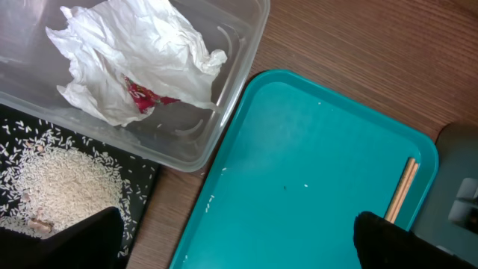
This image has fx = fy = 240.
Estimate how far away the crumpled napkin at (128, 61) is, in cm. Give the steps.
Actual size ≈ 16.3 cm
Edges: (68, 70), (207, 50)
Size in pixels = √((207 - 68)² + (70 - 50)²) = 140 px
Distance from the camera = focal length · actual size / size in pixels = 240 · 16.3 / 140 = 27.9 cm
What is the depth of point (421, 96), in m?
0.353
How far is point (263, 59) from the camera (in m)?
0.328
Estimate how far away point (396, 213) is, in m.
0.359
